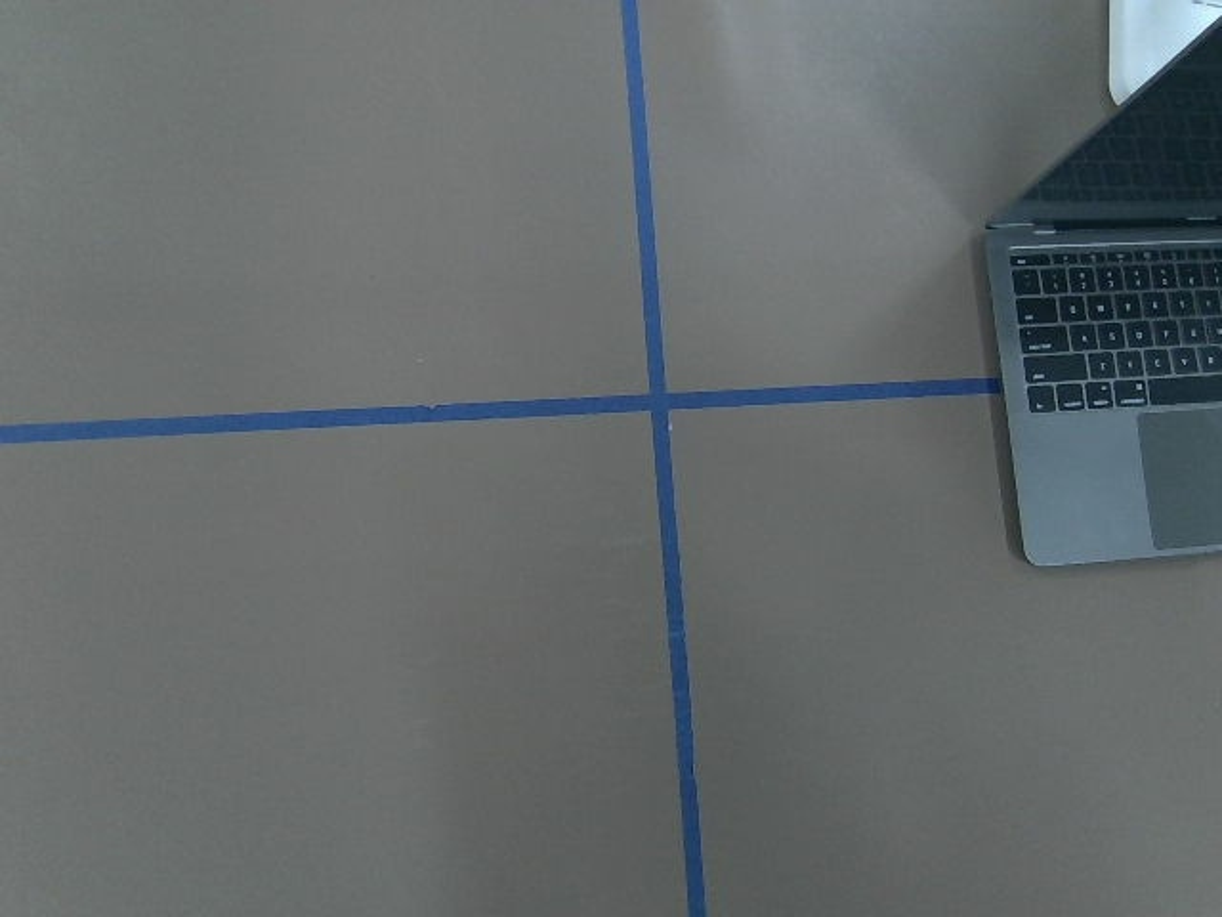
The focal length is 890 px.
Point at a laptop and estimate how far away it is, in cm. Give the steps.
Position in the image: (1104, 256)
Edge pixels: (1103, 125), (1103, 560)
Size in the image = 560 - 125 = 435 px
Actual size ≈ 25.6 cm
Distance from the camera = focal length · actual size / size in the image = 890 · 25.6 / 435 = 52.4 cm
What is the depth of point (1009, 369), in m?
0.55
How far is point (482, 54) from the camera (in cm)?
54.0
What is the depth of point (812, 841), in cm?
51.2
